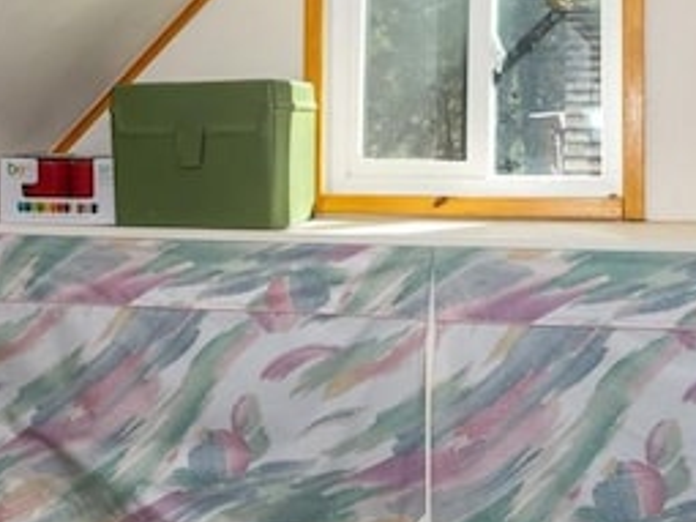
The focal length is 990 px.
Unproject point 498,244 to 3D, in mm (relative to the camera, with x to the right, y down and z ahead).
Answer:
(288, -36, 1918)

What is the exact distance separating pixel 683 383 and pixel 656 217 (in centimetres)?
61

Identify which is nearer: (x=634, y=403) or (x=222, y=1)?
(x=634, y=403)

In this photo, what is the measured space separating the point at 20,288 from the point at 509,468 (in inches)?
43.7

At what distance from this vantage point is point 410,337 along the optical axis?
6.57 feet

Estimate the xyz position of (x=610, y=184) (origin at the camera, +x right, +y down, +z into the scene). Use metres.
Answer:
(0.64, -0.19, 2.43)

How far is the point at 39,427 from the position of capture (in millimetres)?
2234

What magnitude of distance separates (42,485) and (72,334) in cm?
35

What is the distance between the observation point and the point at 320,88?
257 centimetres

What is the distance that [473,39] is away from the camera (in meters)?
2.49

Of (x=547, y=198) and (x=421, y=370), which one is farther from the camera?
(x=547, y=198)

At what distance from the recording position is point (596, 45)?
7.96 feet

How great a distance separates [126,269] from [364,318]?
528 millimetres

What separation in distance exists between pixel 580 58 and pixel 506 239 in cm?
74

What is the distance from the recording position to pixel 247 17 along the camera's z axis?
2598 mm

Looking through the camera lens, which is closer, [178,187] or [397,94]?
[178,187]

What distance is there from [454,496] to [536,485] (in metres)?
0.16

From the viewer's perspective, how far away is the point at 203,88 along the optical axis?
6.76ft

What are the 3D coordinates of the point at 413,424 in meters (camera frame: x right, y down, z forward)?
(0.13, 0.32, 2.03)

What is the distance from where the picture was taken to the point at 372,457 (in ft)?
6.76

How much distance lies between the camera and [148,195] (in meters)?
2.12
